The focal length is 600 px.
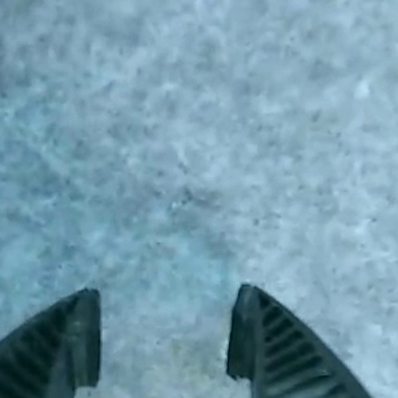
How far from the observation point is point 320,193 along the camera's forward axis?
0.415 feet

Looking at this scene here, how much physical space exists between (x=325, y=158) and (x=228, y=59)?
2.9 cm

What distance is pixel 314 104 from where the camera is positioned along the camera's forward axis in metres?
0.124

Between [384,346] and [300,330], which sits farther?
[384,346]

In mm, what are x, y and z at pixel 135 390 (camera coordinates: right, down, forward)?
(-14, 41, 126)

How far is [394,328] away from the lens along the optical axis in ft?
0.436

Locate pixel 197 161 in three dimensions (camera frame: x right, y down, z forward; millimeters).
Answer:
(0, -8, 122)

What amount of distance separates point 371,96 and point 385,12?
0.054 feet

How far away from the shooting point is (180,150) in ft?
0.397

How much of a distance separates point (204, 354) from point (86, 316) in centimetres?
3.2

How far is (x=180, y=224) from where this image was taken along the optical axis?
12.3 centimetres

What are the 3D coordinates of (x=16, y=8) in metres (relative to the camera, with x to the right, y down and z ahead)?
(-0.035, -0.037, 0.113)

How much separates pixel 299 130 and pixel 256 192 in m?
0.015

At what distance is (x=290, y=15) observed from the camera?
120 millimetres

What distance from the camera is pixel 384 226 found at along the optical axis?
0.425 ft

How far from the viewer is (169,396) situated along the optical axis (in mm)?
127

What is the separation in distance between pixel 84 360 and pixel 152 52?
6.0 cm

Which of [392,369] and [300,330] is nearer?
[300,330]

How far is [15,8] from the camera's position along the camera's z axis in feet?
0.371
